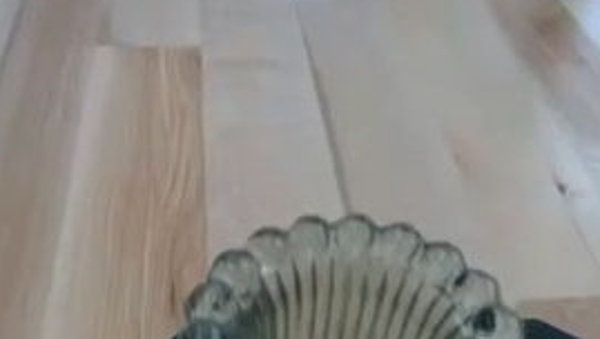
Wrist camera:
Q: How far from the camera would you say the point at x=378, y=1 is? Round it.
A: Approximately 36cm.
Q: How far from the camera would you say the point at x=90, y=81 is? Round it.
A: Approximately 29cm.
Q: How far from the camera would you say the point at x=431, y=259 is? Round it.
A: Approximately 10cm.
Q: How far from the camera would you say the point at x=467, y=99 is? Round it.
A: Approximately 30cm.
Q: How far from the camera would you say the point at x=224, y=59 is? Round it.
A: Approximately 31cm.
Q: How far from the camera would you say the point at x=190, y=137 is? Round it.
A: Approximately 26cm.
